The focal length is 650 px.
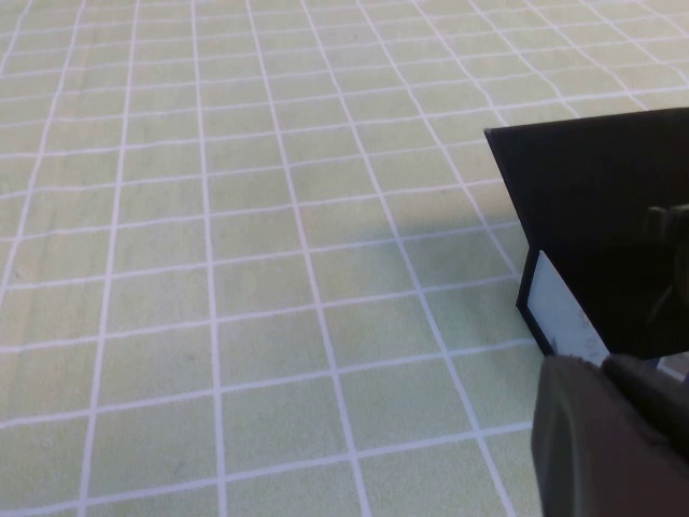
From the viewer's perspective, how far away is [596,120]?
0.277m

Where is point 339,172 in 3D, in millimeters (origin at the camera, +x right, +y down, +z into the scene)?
(-1, -57, 391)

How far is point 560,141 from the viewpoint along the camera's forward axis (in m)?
0.271

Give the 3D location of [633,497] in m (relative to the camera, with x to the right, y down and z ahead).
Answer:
(0.031, 0.025, 0.070)

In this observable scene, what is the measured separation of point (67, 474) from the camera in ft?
0.805

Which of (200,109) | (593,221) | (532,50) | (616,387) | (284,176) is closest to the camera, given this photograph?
(616,387)

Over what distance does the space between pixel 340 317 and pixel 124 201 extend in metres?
0.153

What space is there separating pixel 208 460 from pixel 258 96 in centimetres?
29.0

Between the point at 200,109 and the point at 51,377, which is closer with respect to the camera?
the point at 51,377

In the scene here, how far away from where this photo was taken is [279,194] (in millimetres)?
376

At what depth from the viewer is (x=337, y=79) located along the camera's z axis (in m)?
0.482

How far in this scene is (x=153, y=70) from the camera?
49.6cm

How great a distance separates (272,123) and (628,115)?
0.231 metres

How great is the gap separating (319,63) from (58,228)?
0.796 feet

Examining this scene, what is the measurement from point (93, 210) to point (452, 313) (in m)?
0.208

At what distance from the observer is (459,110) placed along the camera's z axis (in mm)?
445

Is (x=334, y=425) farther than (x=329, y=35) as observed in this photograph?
No

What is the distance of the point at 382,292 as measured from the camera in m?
0.315

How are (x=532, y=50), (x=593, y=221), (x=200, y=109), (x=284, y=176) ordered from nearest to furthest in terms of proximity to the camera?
(x=593, y=221) < (x=284, y=176) < (x=200, y=109) < (x=532, y=50)

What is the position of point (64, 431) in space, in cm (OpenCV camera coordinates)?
(-10.9, 6.5, 25.9)

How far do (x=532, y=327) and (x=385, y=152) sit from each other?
16.3cm

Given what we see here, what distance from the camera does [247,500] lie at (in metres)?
0.237

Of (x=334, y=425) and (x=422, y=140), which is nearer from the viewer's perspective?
(x=334, y=425)
